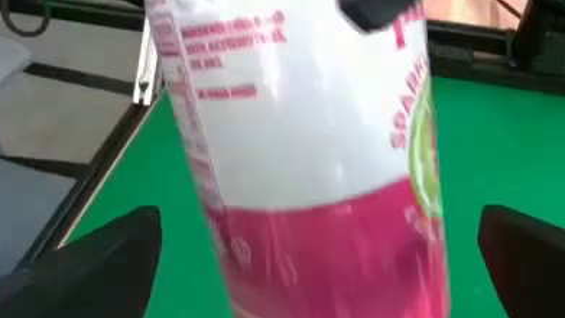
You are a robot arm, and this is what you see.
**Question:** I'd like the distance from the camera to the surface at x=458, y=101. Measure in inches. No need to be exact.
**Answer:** 18 inches

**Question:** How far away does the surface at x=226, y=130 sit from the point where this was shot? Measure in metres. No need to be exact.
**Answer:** 0.10 metres

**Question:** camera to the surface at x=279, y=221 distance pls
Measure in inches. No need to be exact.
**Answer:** 4 inches

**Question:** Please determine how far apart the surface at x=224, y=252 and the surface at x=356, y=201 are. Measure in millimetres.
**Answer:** 34 millimetres

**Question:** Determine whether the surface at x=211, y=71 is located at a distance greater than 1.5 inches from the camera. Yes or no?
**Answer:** Yes

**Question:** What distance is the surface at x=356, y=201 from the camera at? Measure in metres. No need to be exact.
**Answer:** 0.10 metres

